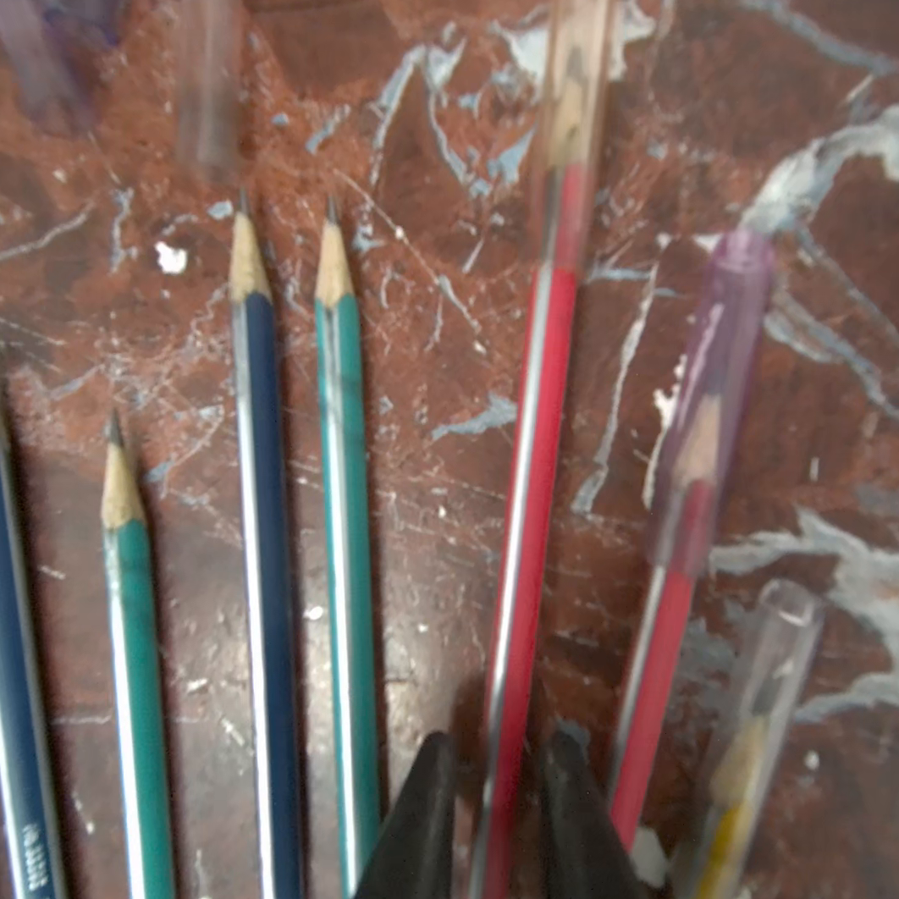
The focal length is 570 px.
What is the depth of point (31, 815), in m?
0.107
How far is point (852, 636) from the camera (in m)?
0.089
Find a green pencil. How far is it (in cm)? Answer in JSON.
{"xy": [333, 295], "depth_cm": 9.5}
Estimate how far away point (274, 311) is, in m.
0.101
